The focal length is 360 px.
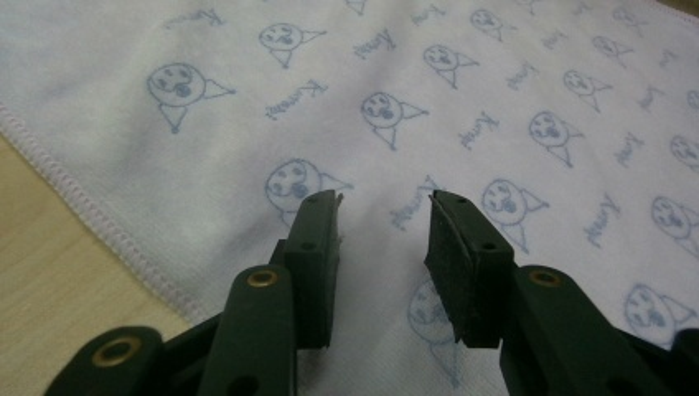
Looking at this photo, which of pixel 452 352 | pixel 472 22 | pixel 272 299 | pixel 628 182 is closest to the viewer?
pixel 272 299

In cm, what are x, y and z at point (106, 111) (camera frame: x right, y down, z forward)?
(-8.6, -3.1, 12.6)

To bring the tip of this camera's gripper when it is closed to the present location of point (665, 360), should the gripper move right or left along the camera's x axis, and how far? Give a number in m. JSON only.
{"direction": "right", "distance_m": 0.045}

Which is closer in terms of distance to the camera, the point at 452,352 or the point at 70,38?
the point at 452,352

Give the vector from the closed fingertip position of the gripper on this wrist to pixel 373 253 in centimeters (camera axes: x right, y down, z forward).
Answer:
(-0.1, 1.2, 1.1)

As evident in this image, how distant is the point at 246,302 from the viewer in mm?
64

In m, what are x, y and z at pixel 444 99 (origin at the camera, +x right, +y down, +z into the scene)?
(0.051, -0.053, 0.193)

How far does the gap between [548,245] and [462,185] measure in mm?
46

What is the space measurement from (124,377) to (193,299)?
0.146ft

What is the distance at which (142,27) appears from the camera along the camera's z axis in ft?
0.542

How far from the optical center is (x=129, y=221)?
0.323ft

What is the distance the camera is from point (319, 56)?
18.3 cm

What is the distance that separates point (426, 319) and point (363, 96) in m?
0.113

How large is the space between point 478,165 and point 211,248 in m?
0.129

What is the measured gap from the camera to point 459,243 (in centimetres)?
8.1

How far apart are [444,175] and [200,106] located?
110 mm

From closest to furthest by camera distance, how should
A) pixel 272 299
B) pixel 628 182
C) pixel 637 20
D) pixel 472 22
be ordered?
pixel 272 299
pixel 628 182
pixel 472 22
pixel 637 20

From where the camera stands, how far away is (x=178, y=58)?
0.521ft

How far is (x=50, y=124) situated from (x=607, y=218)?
9.34 inches

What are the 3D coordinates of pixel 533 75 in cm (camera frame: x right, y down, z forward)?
(11.4, -7.7, 22.2)

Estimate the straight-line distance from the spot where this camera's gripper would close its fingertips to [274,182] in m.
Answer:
0.043

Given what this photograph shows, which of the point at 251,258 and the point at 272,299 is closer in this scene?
the point at 272,299

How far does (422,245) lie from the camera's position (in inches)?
5.14

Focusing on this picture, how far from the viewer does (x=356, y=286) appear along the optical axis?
0.114 m

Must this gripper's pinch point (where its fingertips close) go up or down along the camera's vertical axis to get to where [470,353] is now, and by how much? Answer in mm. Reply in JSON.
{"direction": "down", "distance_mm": 39}

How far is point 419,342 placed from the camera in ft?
0.337

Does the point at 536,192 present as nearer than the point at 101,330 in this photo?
No
